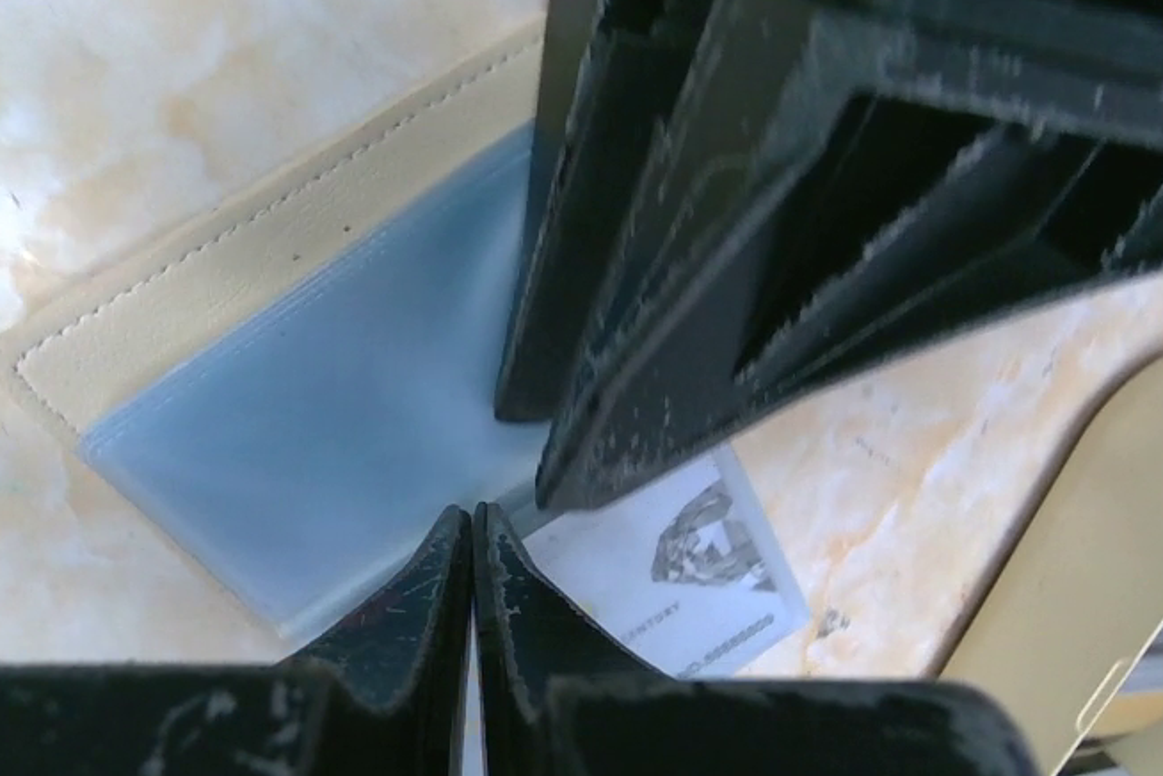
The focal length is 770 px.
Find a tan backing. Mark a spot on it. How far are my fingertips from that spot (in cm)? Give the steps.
Where the fingertips would meet: at (472, 519), depth ≈ 14.9 cm
Tan backing: at (128, 326), depth ≈ 12.4 cm
Ahead = object depth - fingertip depth = 12.4 - 14.9 = -2.5 cm
Right of the fingertips ≈ -5.5 cm
Down from the fingertips ≈ -3.4 cm
Total distance = √(ahead² + right² + down²) = √((-2.5)² + (-5.5)² + (-3.4)²) = 6.9 cm
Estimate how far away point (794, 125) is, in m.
0.072
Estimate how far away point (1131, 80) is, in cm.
7.4
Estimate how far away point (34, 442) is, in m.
0.127
